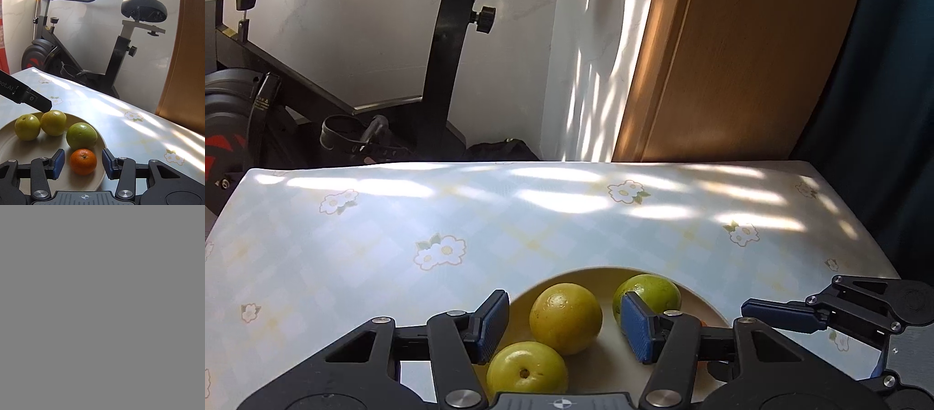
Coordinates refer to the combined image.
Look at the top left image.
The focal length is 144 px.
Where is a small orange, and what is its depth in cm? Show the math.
Pixel: (83, 161)
Edge pixels: (70, 167), (96, 157)
Size in the image = √((96 − 70)² + (167 − 157)²) = 28 px
Physical size ≈ 4.0 cm
Depth = focal length × physical size ÷ size in the image = 144 × 4.0 ÷ 28 = 20.6 cm
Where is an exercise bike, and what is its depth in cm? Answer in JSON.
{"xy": [118, 55], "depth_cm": 65.4}
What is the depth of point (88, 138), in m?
0.211
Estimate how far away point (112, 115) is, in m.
0.328
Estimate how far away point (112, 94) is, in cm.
82.4
